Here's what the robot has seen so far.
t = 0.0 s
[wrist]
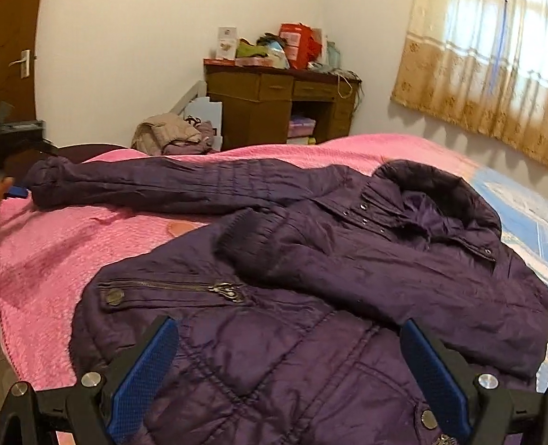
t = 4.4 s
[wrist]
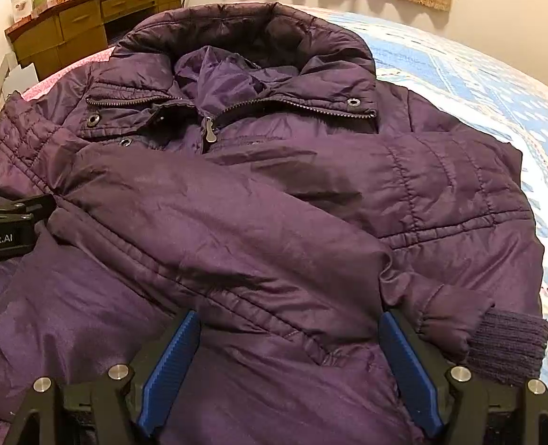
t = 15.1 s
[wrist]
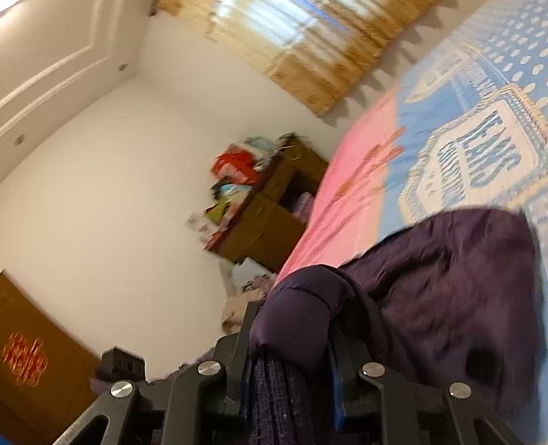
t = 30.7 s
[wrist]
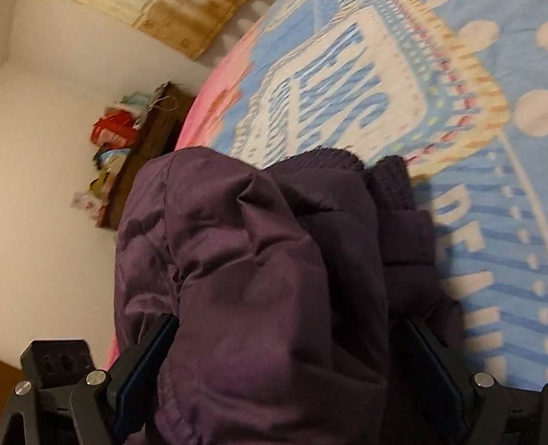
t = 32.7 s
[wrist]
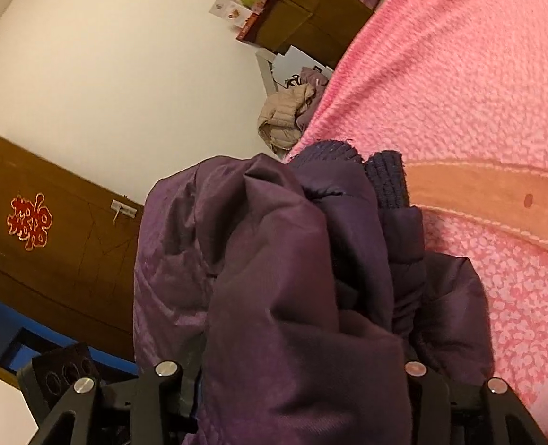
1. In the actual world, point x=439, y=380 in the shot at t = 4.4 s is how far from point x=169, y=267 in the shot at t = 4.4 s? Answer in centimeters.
~9.4 centimetres
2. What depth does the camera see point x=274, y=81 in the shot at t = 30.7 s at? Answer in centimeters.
~39.4 centimetres
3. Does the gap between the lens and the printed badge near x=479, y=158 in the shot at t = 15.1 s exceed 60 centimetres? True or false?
False
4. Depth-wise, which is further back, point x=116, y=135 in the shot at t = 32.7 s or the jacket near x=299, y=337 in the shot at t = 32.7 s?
Point x=116, y=135 in the shot at t = 32.7 s
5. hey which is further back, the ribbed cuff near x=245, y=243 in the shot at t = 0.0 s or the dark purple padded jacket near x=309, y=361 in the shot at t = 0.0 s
The ribbed cuff
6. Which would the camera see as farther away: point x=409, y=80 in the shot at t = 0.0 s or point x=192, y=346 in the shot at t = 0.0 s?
Point x=409, y=80 in the shot at t = 0.0 s
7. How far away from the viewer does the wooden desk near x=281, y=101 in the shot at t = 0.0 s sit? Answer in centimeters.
~163.7 centimetres
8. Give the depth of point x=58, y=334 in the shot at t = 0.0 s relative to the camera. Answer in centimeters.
~21.0 centimetres
